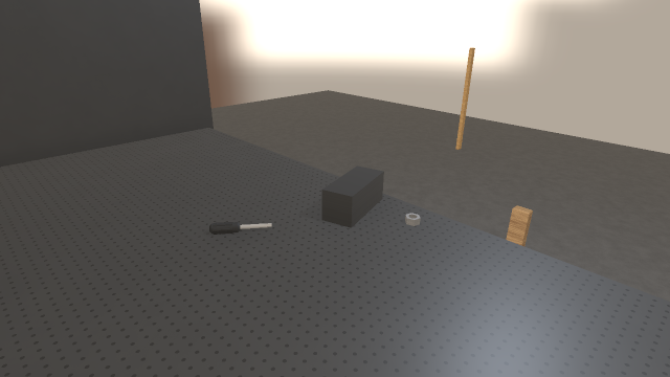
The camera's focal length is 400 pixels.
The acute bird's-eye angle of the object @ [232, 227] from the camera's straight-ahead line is 81 degrees.
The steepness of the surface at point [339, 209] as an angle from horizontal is 90 degrees.
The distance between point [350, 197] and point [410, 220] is 0.10 metres.
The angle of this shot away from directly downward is 67 degrees.
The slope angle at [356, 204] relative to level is 90 degrees.
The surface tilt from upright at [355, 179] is 90 degrees.
